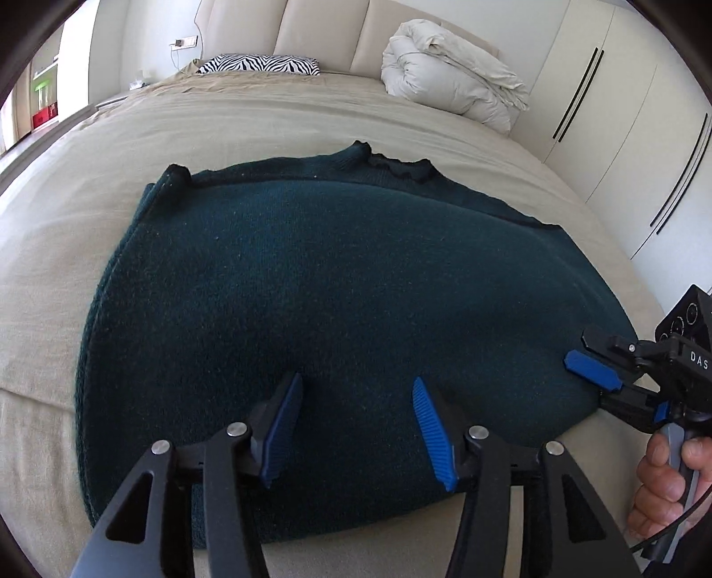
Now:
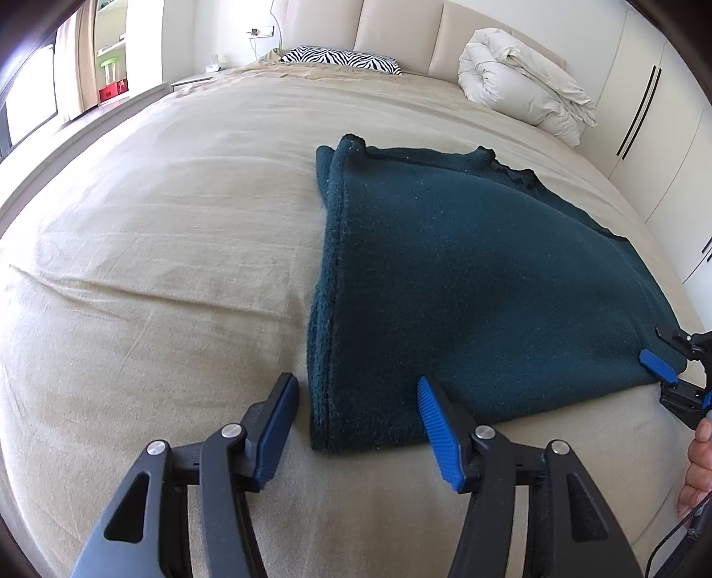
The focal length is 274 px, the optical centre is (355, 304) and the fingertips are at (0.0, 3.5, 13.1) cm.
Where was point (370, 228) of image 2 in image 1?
[130, 299]
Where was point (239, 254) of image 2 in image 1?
[47, 343]
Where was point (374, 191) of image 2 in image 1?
[163, 241]
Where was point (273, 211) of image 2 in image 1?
[77, 285]
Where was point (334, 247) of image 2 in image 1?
[89, 325]
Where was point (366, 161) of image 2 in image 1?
[183, 195]
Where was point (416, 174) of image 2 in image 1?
[239, 199]
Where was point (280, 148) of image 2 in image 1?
[119, 192]
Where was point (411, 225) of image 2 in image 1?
[185, 284]
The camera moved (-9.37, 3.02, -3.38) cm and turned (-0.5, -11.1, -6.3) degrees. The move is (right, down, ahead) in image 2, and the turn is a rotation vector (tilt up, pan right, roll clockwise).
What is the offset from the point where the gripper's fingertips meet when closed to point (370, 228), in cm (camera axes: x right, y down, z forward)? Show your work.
Match in image 1: (130, 299)
Lens distortion: too large to triangulate
Depth ≈ 15.2 cm
Right of the camera ≈ 0.9 cm
Down from the camera ≈ -4.4 cm
From the fingertips = (right, down, depth) - fingertips = (0.9, -4.4, 15.2) - (0.0, 3.5, 13.1) = (0.9, -7.9, 2.1) cm
Between the fingers? no
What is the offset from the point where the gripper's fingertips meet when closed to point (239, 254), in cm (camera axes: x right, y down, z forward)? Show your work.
Match in image 1: (47, 343)
Lens distortion: too large to triangulate
Depth ≈ 13.9 cm
Right of the camera ≈ -6.3 cm
Down from the camera ≈ -2.8 cm
From the fingertips = (right, down, depth) - fingertips = (-6.3, -2.8, 13.9) - (0.0, 3.5, 13.1) = (-6.3, -6.3, 0.8) cm
Between the fingers? no
